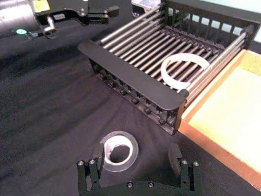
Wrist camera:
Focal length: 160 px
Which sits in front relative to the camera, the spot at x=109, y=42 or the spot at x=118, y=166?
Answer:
The spot at x=118, y=166
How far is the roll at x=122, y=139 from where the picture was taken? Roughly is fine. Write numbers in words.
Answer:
Twenty-five centimetres
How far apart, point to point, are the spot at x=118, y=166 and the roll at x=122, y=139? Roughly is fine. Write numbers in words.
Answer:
Four centimetres
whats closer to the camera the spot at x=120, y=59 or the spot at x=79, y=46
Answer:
The spot at x=120, y=59
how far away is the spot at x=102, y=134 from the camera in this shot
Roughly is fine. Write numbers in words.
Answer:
Twenty-seven centimetres
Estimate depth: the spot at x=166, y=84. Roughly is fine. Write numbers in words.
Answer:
Thirty-one centimetres
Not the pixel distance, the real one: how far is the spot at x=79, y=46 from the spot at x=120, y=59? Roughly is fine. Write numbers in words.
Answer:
Nine centimetres
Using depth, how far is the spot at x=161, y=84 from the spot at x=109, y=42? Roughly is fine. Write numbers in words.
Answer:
Eighteen centimetres
